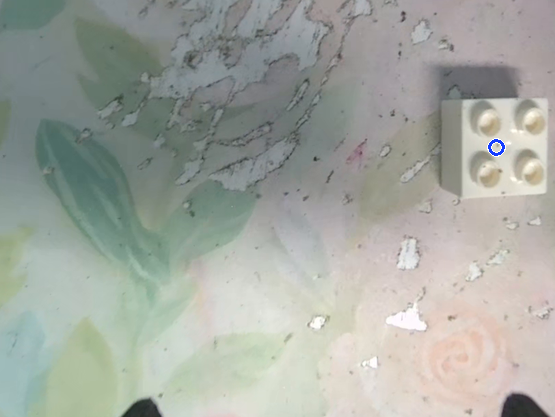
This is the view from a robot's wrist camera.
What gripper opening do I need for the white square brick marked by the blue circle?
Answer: About 36 millimeters
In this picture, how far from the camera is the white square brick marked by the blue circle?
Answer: About 156 millimeters
